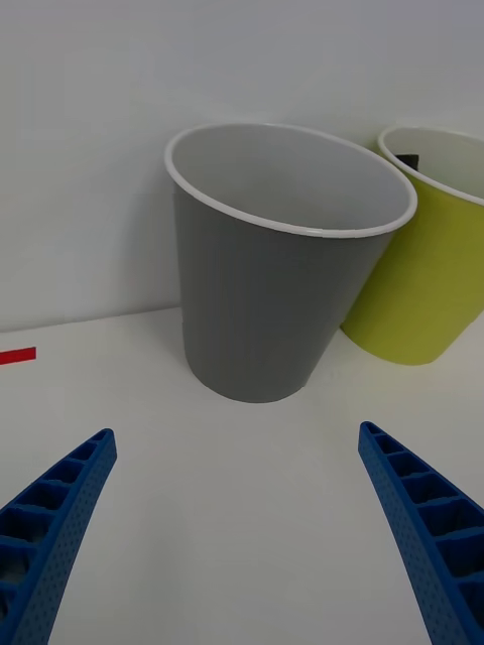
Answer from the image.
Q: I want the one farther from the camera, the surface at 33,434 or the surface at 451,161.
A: The surface at 451,161.
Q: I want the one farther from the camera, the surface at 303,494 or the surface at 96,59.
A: The surface at 303,494.
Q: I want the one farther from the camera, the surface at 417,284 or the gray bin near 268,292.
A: The surface at 417,284.
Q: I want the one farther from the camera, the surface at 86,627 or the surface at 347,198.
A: The surface at 347,198.
